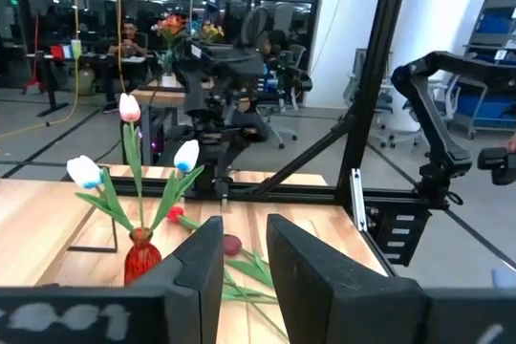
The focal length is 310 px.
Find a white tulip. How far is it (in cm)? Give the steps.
Position in the image: (82, 168)
Edge pixels: (75, 182), (93, 163)
Size in pixels = √((93 − 75)² + (182 − 163)²) = 26 px
True size ≈ 3.5 cm
Distance = focal length × true size / size in pixels = 310 × 3.5 / 26 = 41.7 cm
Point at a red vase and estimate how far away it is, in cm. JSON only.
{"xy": [144, 257], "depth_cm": 48.8}
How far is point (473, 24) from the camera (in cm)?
368.6
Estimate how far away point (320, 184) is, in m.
0.91
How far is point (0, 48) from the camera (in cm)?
446.2
